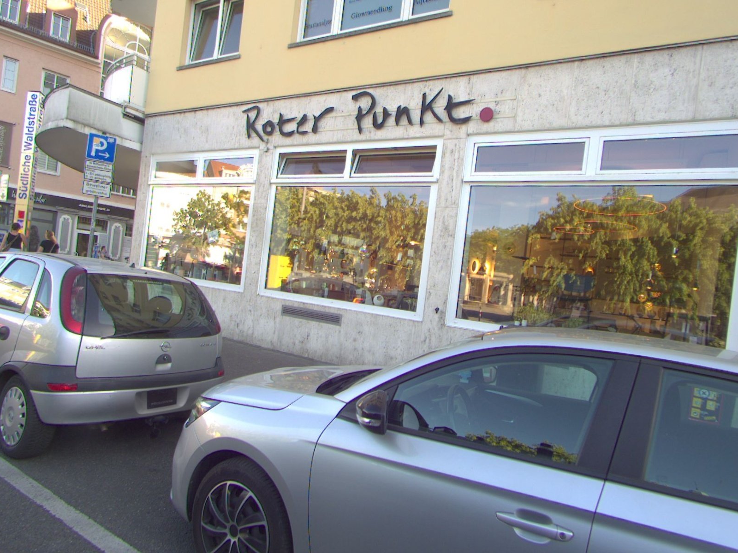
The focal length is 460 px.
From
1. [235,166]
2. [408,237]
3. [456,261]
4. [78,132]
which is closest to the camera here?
[456,261]

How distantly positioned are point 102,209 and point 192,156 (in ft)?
62.6

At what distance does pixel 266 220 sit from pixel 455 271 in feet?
12.1

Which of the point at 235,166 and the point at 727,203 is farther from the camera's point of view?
the point at 235,166

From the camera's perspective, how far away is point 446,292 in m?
6.43

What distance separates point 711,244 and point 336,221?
1463 cm

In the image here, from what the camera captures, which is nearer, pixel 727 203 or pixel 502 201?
pixel 727 203

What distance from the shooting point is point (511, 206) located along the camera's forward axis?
11.5m

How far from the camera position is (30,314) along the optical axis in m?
3.31

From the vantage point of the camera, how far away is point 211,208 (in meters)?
11.6

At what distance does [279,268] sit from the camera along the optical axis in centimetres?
859

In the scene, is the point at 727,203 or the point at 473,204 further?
the point at 727,203

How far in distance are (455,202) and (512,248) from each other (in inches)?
214

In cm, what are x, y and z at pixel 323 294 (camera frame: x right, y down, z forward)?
(-94, 36, 931)

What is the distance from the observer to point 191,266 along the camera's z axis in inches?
441

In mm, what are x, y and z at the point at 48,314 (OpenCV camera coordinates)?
(-2320, 263, 3271)

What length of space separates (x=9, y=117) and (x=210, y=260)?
822 inches

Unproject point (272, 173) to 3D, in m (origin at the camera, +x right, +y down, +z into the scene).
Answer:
(-1.74, -1.78, 8.26)

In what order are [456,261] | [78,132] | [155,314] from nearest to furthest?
[155,314], [456,261], [78,132]

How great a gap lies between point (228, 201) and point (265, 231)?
7.77 m

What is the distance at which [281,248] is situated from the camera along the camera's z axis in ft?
28.1

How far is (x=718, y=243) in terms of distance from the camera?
25.3 feet

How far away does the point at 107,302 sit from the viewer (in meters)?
3.38
